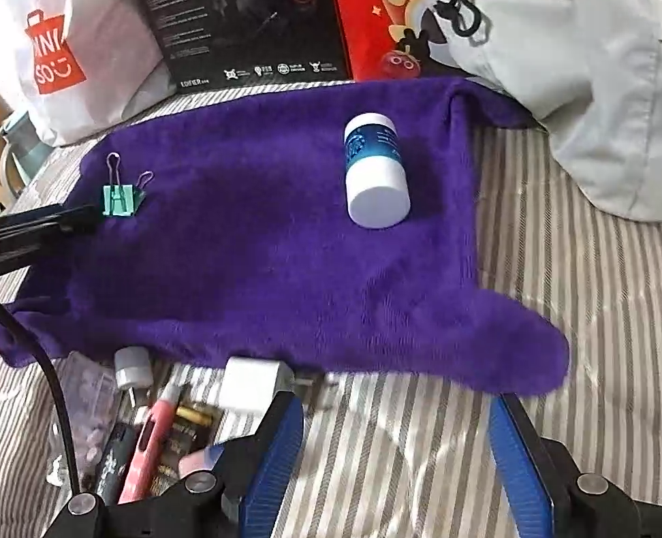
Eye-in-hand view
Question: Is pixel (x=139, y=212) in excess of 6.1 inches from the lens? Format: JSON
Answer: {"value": true}

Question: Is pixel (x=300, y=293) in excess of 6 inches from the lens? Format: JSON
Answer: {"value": true}

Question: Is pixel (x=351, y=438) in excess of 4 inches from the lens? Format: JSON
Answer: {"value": true}

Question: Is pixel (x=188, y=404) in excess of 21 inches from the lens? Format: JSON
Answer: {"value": false}

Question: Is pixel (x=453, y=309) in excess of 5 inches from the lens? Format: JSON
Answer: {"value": true}

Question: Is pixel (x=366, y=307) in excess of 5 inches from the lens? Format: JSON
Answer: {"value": true}

